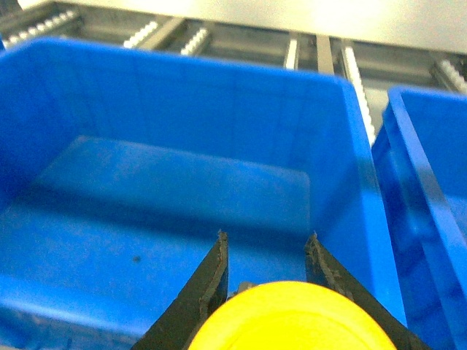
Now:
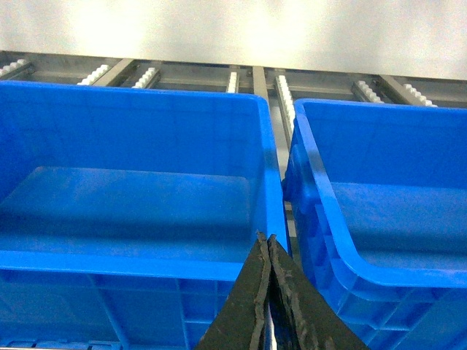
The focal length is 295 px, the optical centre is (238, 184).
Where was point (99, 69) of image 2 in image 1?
[148, 27]
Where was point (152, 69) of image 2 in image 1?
[204, 31]
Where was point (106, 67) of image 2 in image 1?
[155, 25]
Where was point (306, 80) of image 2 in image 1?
[377, 56]
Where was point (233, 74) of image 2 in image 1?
[293, 42]
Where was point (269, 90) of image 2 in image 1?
[334, 65]
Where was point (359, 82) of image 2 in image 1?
[442, 62]
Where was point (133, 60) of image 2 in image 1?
[184, 19]
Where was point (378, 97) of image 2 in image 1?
[465, 83]
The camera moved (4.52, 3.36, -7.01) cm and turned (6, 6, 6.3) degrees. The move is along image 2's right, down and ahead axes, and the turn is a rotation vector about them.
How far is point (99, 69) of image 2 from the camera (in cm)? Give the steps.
Match in image 1: (148, 27)
Lens distortion: small
Corrected for the turn = (148, 27) rotated by (-6, -6, -6.3) degrees = (103, 71)
Disparity in x = 103 − 99 = 4 px, too small to triangulate
Estimated depth ≈ 95.5 cm
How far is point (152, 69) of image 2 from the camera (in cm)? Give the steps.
Match in image 1: (204, 31)
Lens distortion: small
Corrected for the turn = (204, 31) rotated by (-6, -6, -6.3) degrees = (160, 72)
Disparity in x = 160 − 152 = 8 px, too small to triangulate
Estimated depth ≈ 97.8 cm
